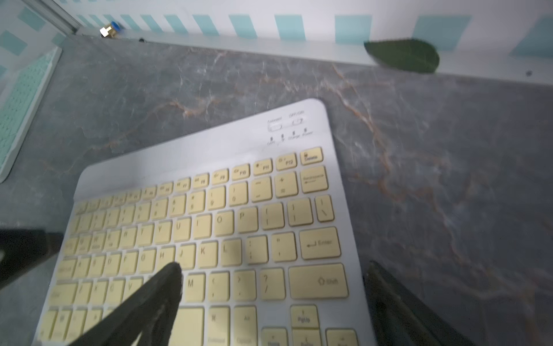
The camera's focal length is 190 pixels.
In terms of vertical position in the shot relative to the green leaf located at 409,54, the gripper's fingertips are further down.
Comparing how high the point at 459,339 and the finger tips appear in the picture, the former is lower.
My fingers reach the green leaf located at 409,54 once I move 106 millimeters to the right, 94 millimeters up and 108 millimeters forward.
